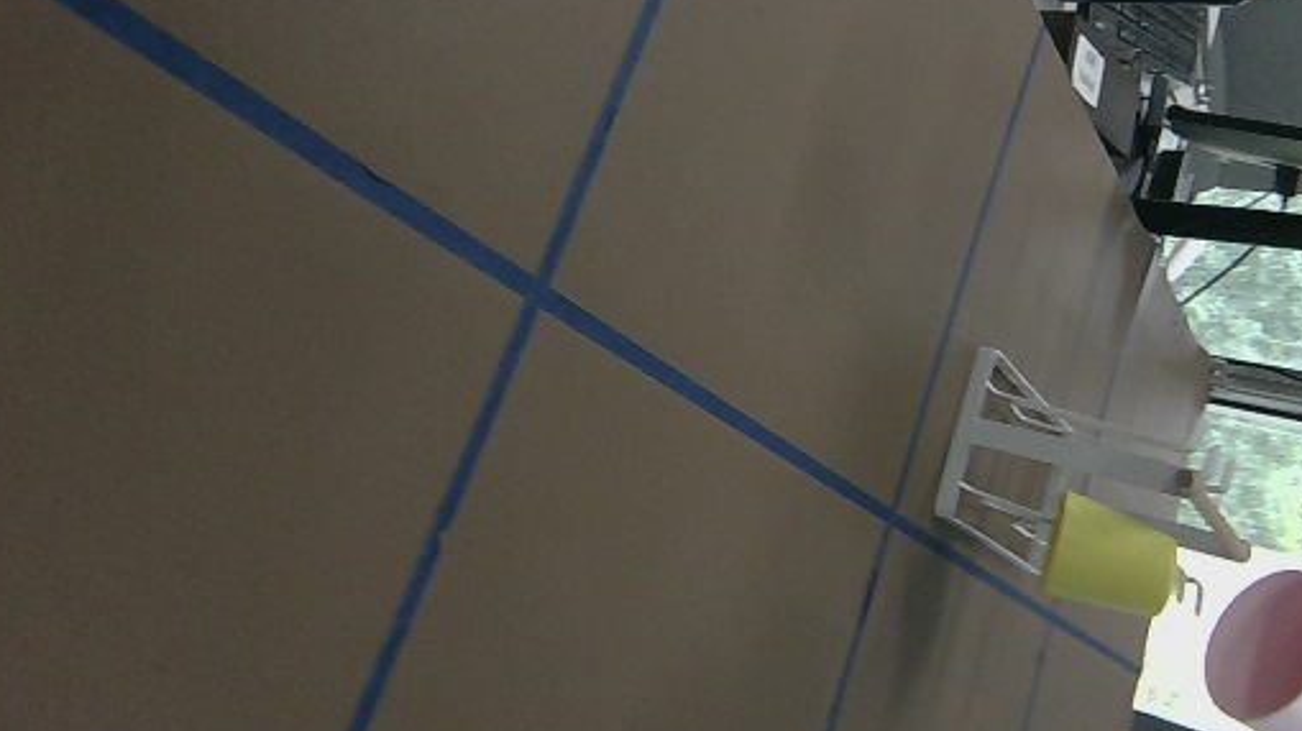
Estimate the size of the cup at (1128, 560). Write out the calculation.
Actual span ~ 8.6 cm
Edge pixels: (1051, 541), (1175, 572)
Span in pixels = sqrt((1175 - 1051)**2 + (572 - 541)**2) = 128 px
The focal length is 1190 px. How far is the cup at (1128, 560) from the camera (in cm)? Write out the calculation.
Distance = focal length * actual span / span in pixels = 1190 * 8.6 / 128 = 80.0 cm
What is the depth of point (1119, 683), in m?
1.36
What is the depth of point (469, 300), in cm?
46.4
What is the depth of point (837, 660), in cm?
76.6
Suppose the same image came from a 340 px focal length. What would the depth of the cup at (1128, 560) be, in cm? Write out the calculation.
Distance = focal length * actual span / span in pixels = 340 * 8.6 / 128 = 22.8 cm
